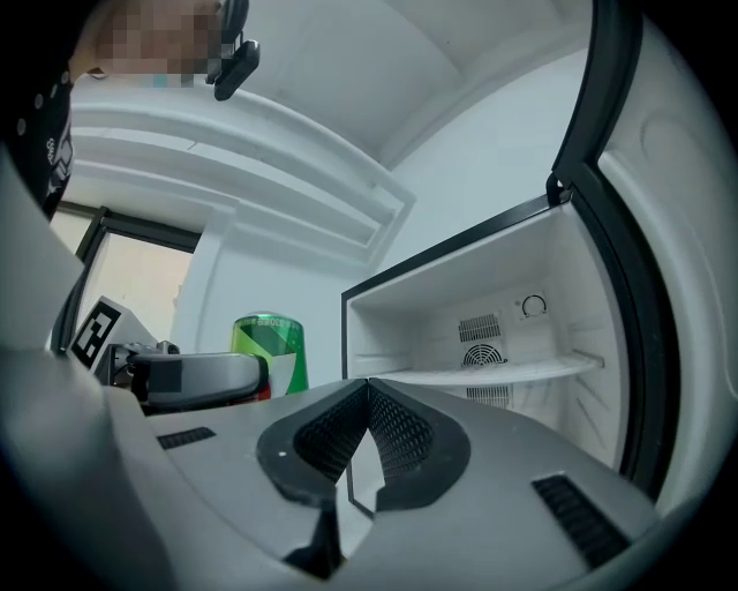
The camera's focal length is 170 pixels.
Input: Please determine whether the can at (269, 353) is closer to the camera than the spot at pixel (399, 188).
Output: yep
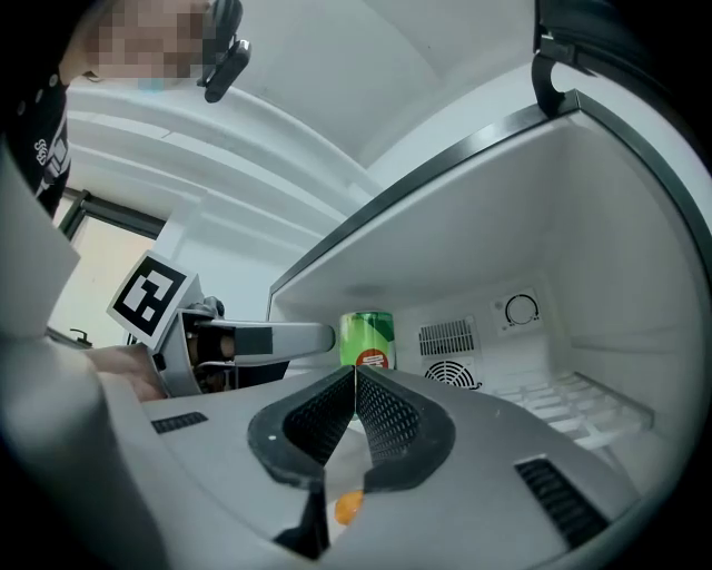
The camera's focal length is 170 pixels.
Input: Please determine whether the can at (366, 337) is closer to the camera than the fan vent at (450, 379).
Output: yep
